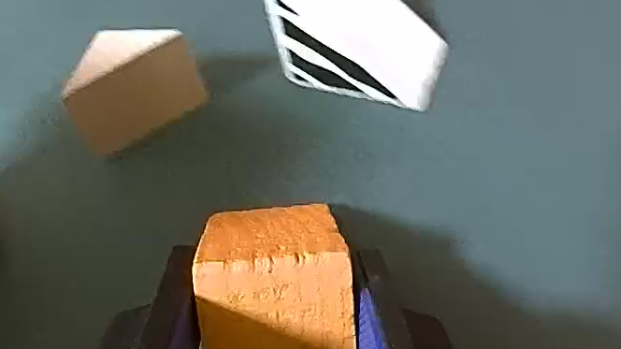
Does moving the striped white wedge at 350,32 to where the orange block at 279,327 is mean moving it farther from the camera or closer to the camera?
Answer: Closer
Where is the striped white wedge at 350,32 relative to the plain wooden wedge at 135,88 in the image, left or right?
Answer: Right
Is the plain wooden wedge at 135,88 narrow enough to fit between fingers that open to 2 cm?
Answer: No
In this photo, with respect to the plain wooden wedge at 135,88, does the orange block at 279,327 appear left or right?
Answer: Right
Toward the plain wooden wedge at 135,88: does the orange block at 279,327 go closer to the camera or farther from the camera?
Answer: Farther
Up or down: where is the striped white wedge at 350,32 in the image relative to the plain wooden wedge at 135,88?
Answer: Up
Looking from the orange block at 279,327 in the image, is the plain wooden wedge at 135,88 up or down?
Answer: Up
